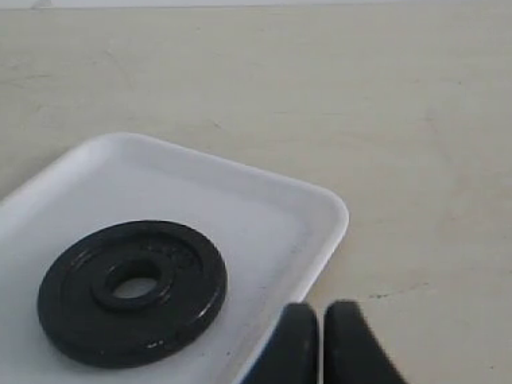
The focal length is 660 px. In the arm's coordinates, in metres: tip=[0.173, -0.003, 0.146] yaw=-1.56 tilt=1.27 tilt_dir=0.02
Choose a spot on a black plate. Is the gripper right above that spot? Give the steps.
Black plate: at (132, 291)
Spot straight below the gripper: below the image
Gap right in the image ≈ -0.104 m
Gap up in the image ≈ 0.164 m
Image right, in the arm's axes = (cos(yaw), sin(yaw)) = (cos(-1.56), sin(-1.56)) = (0.011, -1.000)
Image up, in the arm's axes = (-sin(yaw), cos(yaw)) = (1.000, 0.011)
Move = gap right × image right + gap up × image up = -0.104 × (0.011, -1.000) + 0.164 × (1.000, 0.011) = (0.163, 0.106) m
Goal = tip + move = (0.173, -0.003) + (0.163, 0.106) = (0.336, 0.103) m
Distance to move = √(0.163² + 0.106²) = 0.194 m
Lined up (within 0.02 m)? 0.194 ≥ 0.02, so no
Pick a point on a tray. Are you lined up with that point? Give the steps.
Tray: at (244, 213)
Spot straight below the gripper: below the image
Gap right in the image ≈ -0.052 m
Gap up in the image ≈ 0.231 m
Image right, in the arm's axes = (cos(yaw), sin(yaw)) = (cos(-1.56), sin(-1.56)) = (0.011, -1.000)
Image up, in the arm's axes = (-sin(yaw), cos(yaw)) = (1.000, 0.011)
Move = gap right × image right + gap up × image up = -0.052 × (0.011, -1.000) + 0.231 × (1.000, 0.011) = (0.230, 0.055) m
Goal = tip + move = (0.173, -0.003) + (0.230, 0.055) = (0.403, 0.052) m
Distance to move = √(0.230² + 0.055²) = 0.236 m
Lined up (within 0.02 m)? 0.236 ≥ 0.02, so no
